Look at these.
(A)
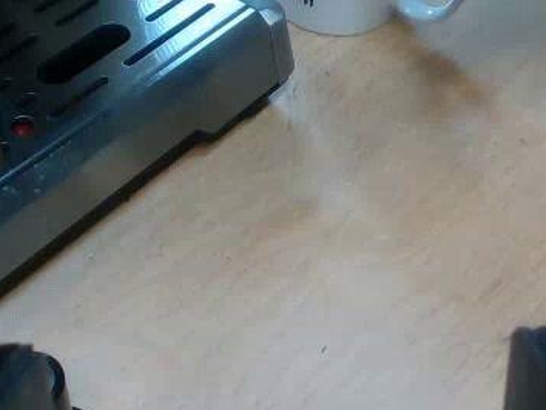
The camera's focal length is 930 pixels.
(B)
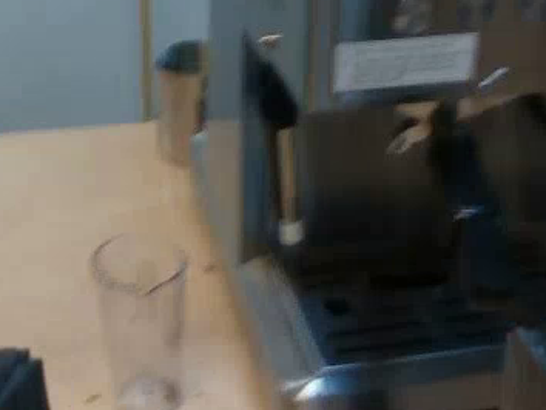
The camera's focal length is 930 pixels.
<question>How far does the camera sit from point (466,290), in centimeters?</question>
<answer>39.6 centimetres</answer>
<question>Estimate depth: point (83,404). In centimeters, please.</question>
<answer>57.5 centimetres</answer>
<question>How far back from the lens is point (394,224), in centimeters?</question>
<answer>62.4 centimetres</answer>
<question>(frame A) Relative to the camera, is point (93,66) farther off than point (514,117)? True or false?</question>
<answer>false</answer>
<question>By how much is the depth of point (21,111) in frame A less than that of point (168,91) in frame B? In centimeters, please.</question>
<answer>35.8 centimetres</answer>
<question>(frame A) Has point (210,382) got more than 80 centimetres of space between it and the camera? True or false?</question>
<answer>false</answer>
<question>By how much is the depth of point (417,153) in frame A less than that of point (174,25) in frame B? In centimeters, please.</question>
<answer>77.2 centimetres</answer>
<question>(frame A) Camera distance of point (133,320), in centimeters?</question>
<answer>41.3 centimetres</answer>
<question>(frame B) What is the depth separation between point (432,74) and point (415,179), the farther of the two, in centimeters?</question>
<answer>16.4 centimetres</answer>
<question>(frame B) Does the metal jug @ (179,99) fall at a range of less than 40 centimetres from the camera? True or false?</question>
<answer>false</answer>
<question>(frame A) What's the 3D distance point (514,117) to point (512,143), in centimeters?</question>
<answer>2.1 centimetres</answer>
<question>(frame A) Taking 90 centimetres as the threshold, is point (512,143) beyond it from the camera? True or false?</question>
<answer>false</answer>
